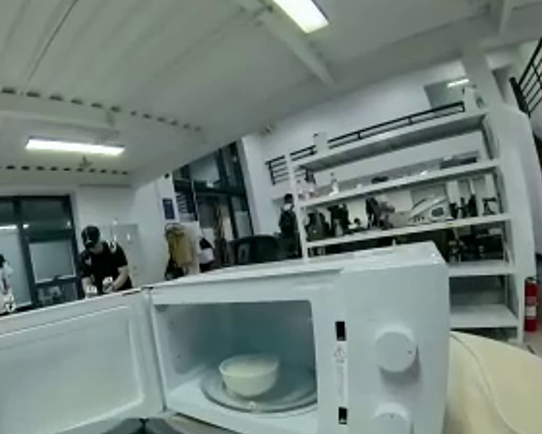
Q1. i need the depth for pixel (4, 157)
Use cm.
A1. 292 cm

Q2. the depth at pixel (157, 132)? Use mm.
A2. 3658 mm

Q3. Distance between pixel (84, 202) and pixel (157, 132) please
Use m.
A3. 1.95 m

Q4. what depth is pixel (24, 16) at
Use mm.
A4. 1410 mm

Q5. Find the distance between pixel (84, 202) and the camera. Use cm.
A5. 429 cm

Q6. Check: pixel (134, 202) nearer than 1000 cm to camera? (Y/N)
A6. Y

